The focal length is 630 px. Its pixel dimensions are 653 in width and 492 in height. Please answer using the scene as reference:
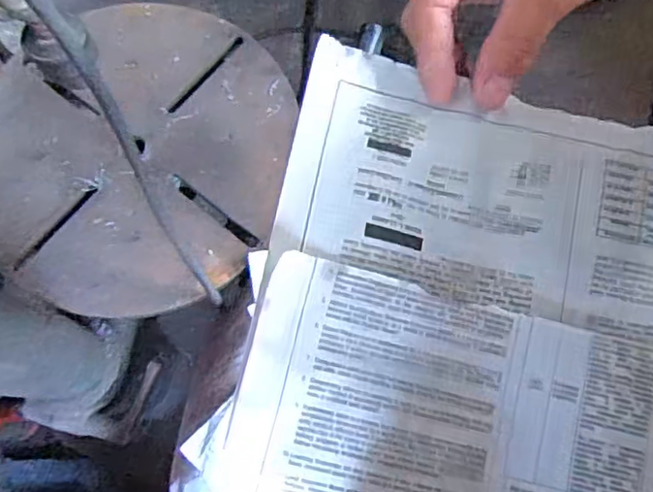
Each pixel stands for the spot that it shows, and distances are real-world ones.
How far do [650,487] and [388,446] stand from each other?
0.104 metres

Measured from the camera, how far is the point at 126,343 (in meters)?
0.779

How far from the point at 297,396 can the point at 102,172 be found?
589 mm

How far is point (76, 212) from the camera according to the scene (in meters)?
0.738

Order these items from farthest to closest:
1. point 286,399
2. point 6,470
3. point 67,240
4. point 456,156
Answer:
point 6,470 > point 67,240 > point 456,156 > point 286,399

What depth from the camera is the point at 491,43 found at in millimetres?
245

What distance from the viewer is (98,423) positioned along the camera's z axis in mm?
773

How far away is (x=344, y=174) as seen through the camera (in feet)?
0.820

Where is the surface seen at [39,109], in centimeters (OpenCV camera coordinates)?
(-34.9, -16.6, 76.7)

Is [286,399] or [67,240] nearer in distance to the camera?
[286,399]

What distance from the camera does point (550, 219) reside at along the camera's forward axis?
0.258 meters

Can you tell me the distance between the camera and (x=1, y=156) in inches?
30.20

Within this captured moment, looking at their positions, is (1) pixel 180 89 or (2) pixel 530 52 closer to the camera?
(2) pixel 530 52

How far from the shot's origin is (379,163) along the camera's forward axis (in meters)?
0.253

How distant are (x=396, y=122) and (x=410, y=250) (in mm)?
53

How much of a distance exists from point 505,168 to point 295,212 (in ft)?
0.298

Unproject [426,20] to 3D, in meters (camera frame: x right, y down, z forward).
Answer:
(0.039, -0.088, 0.242)

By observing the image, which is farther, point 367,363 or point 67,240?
point 67,240

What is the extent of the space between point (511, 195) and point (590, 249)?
0.129 ft

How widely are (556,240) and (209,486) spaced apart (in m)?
0.510

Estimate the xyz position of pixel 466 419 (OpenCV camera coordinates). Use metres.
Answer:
(0.054, 0.066, 0.240)

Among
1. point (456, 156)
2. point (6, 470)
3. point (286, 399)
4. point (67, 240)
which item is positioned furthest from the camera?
point (6, 470)

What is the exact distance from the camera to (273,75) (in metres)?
0.792
